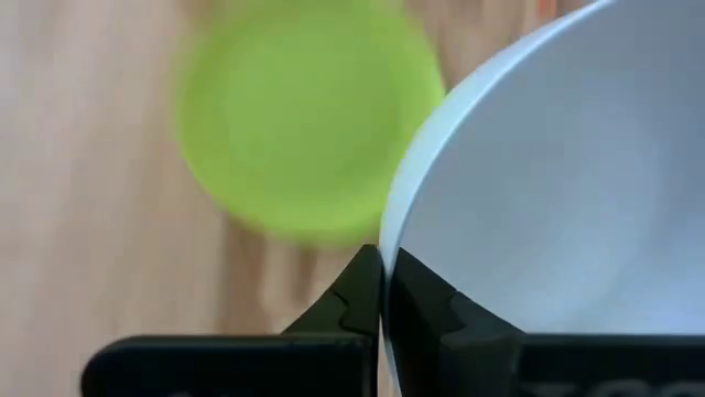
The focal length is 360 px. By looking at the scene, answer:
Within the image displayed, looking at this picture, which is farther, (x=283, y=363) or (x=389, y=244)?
(x=389, y=244)

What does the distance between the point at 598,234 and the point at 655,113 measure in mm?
46

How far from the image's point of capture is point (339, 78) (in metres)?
0.345

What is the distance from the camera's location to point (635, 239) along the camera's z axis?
5.46 inches

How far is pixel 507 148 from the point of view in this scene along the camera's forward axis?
4.45 inches

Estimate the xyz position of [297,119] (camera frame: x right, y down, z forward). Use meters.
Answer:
(-0.053, -0.077, 0.335)

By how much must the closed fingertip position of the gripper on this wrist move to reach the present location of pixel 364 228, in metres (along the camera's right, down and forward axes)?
(-0.002, 0.006, 0.216)

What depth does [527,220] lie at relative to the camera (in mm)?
128

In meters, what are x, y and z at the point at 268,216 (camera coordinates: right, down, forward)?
(-0.075, 0.013, 0.310)

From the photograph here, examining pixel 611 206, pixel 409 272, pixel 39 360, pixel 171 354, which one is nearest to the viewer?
pixel 171 354

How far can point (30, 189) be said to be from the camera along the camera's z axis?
29.2cm

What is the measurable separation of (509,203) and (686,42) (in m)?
0.069

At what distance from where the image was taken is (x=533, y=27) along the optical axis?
15.48 inches

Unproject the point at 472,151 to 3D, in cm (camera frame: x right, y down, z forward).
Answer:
(3.6, -1.5, 10.9)

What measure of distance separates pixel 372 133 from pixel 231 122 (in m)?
0.130

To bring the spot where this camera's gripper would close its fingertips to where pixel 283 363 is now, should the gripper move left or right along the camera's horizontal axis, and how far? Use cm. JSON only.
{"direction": "left", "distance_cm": 1.7}

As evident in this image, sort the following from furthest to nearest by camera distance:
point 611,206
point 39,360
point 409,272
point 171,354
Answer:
point 39,360 → point 611,206 → point 409,272 → point 171,354

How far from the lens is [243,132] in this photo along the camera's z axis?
12.65 inches

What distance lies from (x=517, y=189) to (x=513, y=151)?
0.014 meters

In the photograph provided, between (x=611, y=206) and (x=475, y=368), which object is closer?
(x=475, y=368)

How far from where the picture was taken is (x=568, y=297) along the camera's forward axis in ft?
0.463

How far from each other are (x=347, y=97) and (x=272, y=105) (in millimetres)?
72

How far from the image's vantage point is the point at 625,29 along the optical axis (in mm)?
100

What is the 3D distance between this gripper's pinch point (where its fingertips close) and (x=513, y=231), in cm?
5.1

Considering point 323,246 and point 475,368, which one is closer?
point 475,368

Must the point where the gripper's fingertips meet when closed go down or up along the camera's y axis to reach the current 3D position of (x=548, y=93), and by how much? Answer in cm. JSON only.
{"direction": "up", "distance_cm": 5.2}

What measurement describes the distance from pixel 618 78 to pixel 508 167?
4.2cm
